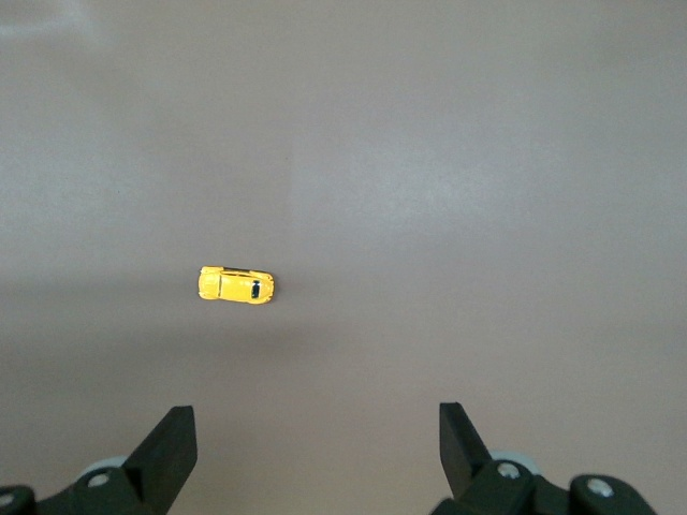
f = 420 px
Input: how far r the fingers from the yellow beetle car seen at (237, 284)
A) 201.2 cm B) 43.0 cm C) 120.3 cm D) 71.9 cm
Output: B) 43.0 cm
